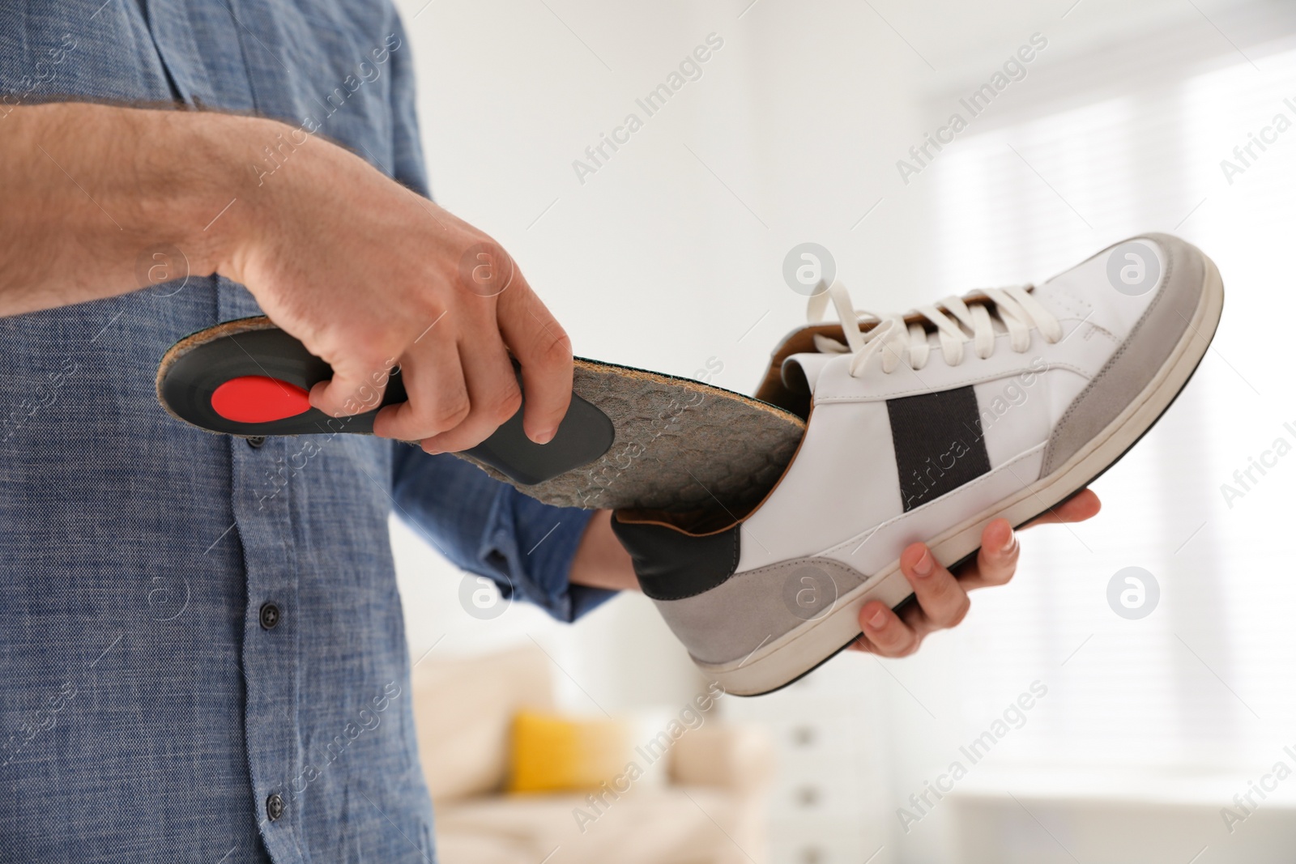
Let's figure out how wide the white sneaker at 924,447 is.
12.5 cm.
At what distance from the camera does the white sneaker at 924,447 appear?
48.4 cm.
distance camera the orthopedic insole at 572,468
42.7 cm.
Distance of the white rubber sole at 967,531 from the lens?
48.1 cm.
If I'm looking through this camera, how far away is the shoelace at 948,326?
50.7 cm.
